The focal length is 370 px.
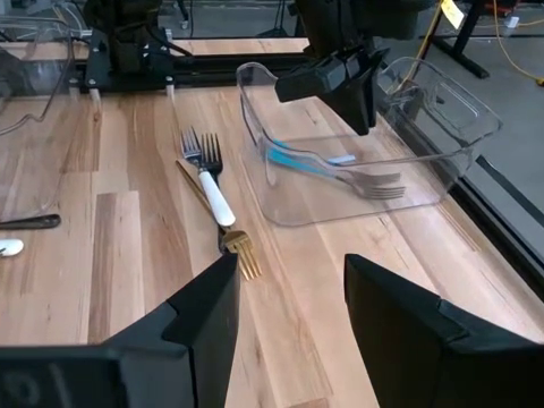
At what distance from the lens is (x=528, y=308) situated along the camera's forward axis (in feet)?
1.148

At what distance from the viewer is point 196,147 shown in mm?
462

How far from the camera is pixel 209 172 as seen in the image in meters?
0.427

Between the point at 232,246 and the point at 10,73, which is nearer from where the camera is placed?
the point at 232,246

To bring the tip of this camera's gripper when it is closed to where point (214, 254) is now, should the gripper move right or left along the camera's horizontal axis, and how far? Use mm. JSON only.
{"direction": "left", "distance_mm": 63}

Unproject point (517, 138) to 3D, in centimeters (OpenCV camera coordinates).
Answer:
(150.6, -40.1, 227.9)

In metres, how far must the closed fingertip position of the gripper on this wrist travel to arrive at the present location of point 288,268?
0.247

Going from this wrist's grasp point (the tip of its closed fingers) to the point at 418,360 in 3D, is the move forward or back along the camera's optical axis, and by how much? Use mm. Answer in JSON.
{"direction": "back", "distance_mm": 43}

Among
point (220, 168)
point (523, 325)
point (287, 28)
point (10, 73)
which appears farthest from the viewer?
point (287, 28)

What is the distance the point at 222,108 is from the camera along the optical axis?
0.537 meters

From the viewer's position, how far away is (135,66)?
0.531 m

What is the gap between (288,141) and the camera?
497 mm

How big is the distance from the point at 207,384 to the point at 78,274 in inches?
11.92

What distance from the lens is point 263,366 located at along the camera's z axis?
28.5cm

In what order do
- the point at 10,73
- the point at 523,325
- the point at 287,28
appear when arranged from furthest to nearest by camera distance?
the point at 287,28 > the point at 10,73 > the point at 523,325

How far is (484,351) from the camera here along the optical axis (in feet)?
0.167

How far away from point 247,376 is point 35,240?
0.237 m

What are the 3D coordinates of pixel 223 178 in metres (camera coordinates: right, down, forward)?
(-0.057, -0.030, 0.433)

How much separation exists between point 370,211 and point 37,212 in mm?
352

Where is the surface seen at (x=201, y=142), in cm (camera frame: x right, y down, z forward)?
(-9.2, -8.0, 47.3)

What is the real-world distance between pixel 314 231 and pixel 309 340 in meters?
0.121

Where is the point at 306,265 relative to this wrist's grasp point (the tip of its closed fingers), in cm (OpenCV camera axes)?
(2.6, 4.1, 24.8)

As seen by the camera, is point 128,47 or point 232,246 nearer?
point 232,246

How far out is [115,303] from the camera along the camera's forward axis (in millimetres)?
307

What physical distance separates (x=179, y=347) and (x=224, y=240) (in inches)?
11.84

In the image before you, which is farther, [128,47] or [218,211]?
[128,47]

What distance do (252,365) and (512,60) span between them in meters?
3.743
